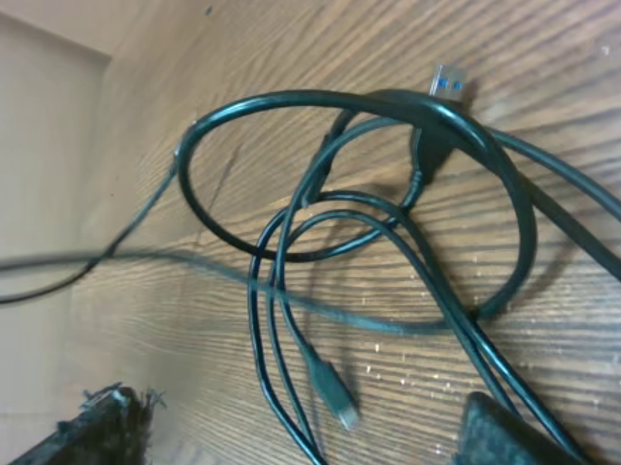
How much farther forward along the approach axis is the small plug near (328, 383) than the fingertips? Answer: 10 cm.
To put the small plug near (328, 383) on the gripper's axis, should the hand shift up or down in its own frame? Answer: Down.
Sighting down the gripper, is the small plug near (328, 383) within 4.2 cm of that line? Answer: No.
